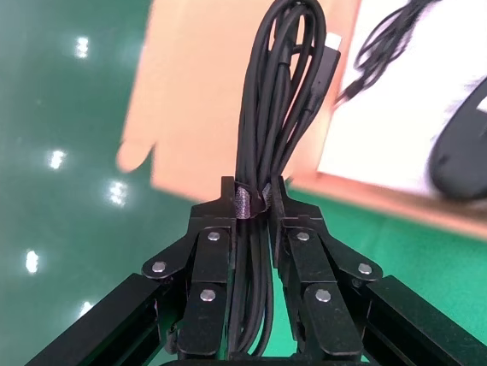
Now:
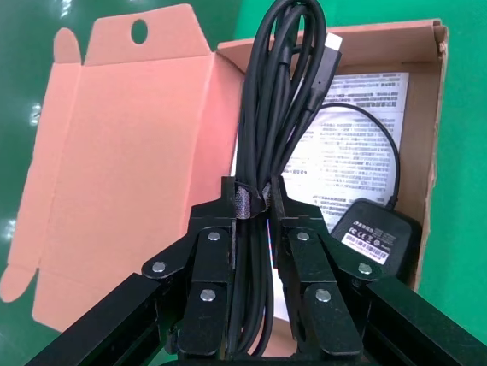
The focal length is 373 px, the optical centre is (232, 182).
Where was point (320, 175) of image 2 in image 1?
[450, 52]
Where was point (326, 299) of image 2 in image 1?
on the gripper
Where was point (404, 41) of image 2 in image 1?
out of view
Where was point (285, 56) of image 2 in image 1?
moved
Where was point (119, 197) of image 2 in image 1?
[235, 76]
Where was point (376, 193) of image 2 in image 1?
out of view
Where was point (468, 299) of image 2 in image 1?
out of view
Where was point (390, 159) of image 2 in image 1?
out of view
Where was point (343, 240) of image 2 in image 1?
[480, 106]
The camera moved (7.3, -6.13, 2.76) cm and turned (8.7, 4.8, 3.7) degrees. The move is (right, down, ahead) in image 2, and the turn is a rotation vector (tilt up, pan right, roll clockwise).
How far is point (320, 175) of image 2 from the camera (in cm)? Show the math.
Same point in image 1: (450, 52)
Lens distortion: small
Corrected for the turn = (450, 52) rotated by (-8.7, -4.8, -3.7) degrees = (396, 105)
Shift in x = 396 − 320 = 76 px
Pixels from centre = 396 − 232 = 164 px
Depth = (focal length × move right − pixels from centre × move ahead) / shift = (373 × 7.3 − 164 × 2.76) / 76 = (2722.9 − 452.64) / 76 = 2270.26 / 76 = 29.9 cm
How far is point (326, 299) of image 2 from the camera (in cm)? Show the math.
Same point in image 1: it moves with the camera, so can't triangulate
Estimated depth ≈ 9.2 cm
